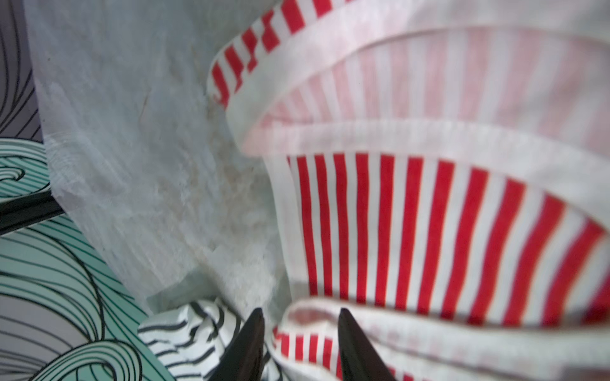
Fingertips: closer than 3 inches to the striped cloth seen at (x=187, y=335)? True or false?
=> false
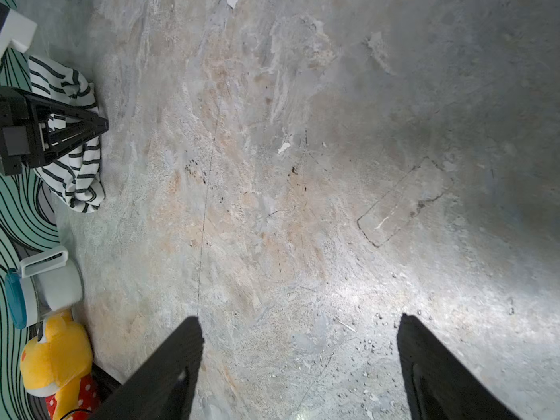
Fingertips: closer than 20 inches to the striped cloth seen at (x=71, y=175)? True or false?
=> true
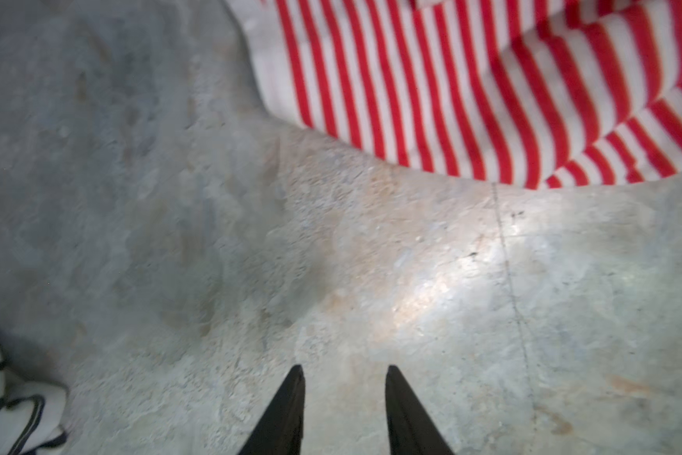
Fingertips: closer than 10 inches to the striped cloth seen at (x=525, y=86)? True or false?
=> true
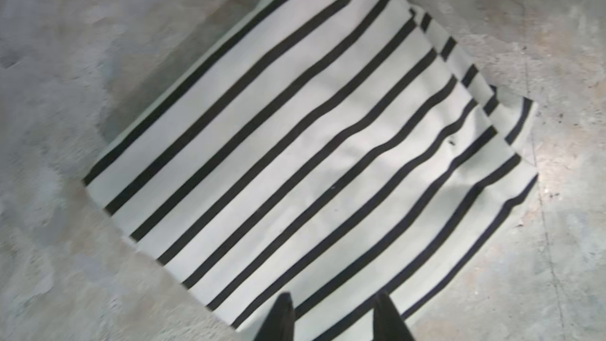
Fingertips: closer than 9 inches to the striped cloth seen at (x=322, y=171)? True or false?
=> true
